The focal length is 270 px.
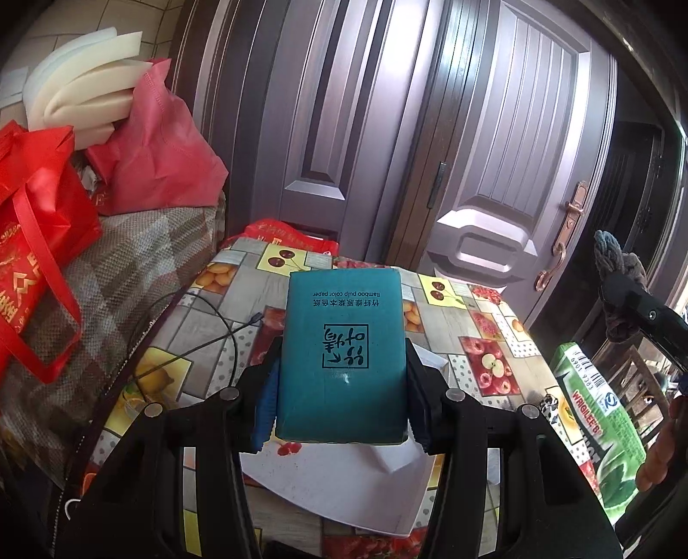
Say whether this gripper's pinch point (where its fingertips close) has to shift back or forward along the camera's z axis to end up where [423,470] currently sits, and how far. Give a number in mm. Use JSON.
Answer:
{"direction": "forward", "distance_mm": 126}

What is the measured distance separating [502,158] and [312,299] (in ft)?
3.180

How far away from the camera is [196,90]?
19.70 inches

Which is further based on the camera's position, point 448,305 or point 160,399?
point 448,305

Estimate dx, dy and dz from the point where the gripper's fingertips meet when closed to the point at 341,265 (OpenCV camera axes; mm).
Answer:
(1, -75, 533)

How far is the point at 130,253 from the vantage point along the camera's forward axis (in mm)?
363

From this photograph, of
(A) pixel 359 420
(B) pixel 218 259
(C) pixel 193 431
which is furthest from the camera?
(B) pixel 218 259

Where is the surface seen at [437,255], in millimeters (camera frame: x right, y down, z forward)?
(368, -99, 961)

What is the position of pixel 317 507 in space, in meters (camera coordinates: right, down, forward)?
(-0.026, 0.258, 0.220)

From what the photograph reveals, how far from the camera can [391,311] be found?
0.341 ft

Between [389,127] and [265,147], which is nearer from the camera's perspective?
[389,127]

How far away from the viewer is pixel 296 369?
94 mm

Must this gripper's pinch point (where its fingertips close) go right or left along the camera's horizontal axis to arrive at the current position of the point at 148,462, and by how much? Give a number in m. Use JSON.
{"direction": "left", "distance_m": 0.048}

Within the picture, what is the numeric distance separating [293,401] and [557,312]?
2.361m

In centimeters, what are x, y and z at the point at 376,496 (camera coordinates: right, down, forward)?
(4.4, 26.1, 24.1)

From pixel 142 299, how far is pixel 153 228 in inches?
5.74

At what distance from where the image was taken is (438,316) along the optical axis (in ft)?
1.941

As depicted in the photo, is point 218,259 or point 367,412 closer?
point 367,412

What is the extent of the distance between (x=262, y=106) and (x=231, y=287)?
2.040 ft

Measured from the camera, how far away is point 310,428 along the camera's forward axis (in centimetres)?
8.5

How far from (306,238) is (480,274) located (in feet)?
2.336

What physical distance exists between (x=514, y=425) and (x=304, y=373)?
0.251 ft

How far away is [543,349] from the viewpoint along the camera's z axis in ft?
5.528

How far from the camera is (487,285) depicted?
101.6 cm

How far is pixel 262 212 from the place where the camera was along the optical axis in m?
0.911

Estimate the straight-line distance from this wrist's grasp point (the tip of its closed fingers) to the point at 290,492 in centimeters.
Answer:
23.7

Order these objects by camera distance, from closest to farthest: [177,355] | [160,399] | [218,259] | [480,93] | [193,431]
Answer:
[193,431]
[160,399]
[177,355]
[218,259]
[480,93]
